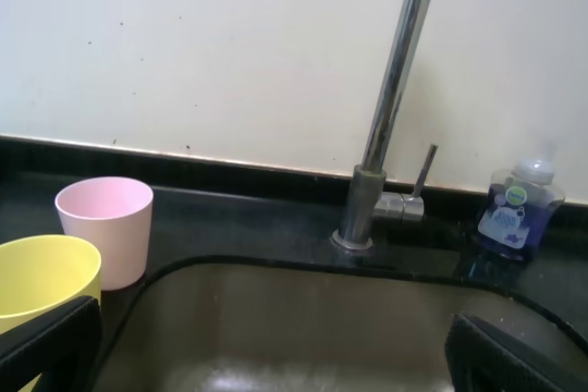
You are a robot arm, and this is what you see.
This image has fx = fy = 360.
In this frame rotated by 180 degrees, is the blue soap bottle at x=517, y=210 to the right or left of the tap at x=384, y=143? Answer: left
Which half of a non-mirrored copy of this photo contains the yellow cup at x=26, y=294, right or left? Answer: left
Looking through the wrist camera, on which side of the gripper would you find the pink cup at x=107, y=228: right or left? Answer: left
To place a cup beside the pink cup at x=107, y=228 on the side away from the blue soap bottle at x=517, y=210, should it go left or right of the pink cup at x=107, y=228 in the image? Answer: left
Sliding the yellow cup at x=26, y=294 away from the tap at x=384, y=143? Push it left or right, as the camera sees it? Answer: left
